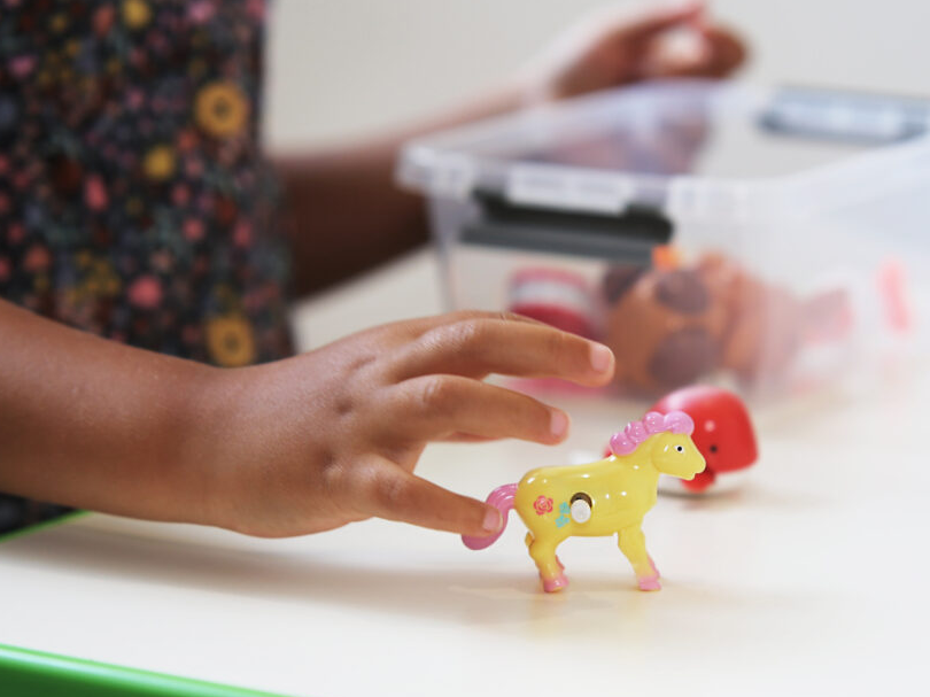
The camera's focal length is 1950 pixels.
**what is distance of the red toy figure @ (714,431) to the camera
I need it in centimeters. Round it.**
Around 60 cm

